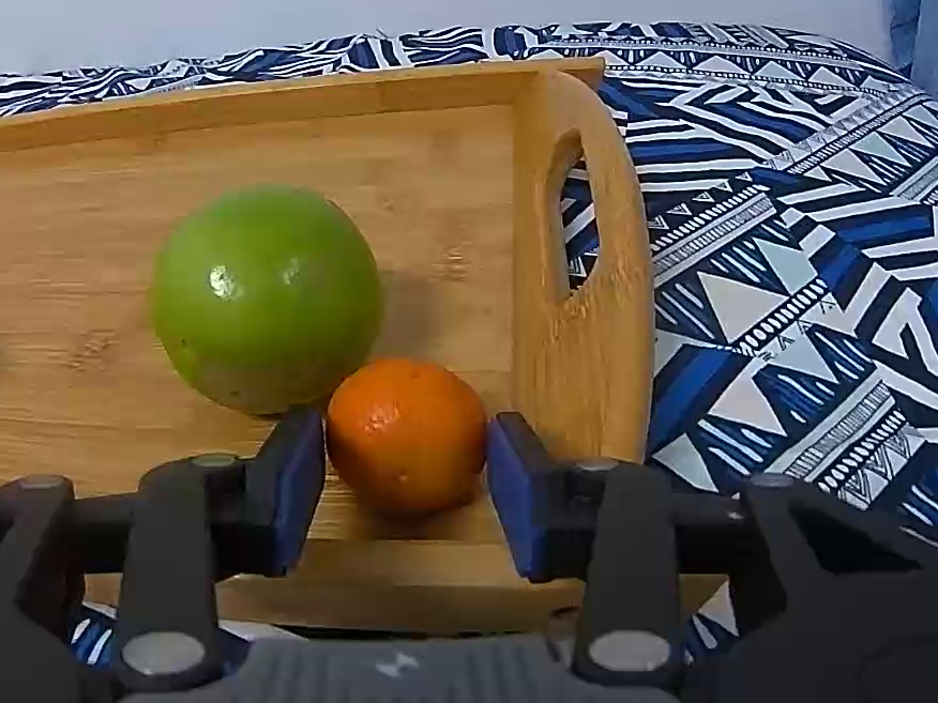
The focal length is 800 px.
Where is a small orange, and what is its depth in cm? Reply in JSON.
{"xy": [408, 433], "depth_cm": 13.9}
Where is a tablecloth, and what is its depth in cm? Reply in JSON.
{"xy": [893, 321], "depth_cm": 22.5}
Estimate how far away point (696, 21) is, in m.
0.538
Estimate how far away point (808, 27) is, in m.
0.530
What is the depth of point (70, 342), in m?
0.247
